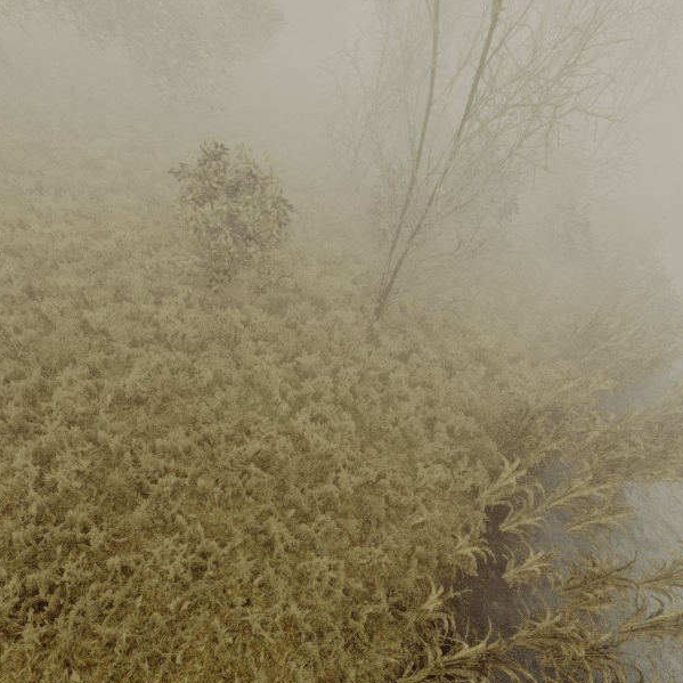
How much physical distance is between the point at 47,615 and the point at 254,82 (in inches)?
1067

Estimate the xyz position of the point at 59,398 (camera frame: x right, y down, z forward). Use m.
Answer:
(-4.44, 0.90, 5.66)

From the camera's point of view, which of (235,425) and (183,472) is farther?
(235,425)

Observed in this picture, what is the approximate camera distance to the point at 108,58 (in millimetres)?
18508

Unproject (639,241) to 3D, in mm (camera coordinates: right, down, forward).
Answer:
(16965, -5729, 21184)

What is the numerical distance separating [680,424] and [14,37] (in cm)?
2985

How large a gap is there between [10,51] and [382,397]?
20109 millimetres

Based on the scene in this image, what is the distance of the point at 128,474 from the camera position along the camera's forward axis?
509cm

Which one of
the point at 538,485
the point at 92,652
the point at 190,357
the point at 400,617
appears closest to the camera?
the point at 92,652

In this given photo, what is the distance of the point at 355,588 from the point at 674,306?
17620mm

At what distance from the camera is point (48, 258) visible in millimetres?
8031

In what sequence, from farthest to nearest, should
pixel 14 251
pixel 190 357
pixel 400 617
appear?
pixel 14 251 > pixel 190 357 > pixel 400 617

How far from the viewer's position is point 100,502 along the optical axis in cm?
505

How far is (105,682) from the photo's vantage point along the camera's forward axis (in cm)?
411

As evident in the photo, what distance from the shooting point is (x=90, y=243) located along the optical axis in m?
8.67

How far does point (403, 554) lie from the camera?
20.2ft

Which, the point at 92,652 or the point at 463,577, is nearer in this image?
the point at 92,652

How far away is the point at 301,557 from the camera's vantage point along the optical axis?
5654 millimetres

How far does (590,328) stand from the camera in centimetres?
1138

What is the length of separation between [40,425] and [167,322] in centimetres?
305

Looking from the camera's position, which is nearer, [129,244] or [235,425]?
[235,425]

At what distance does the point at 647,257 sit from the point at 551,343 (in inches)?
453

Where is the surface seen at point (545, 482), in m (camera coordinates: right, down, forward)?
(4.57, 3.17, 8.29)
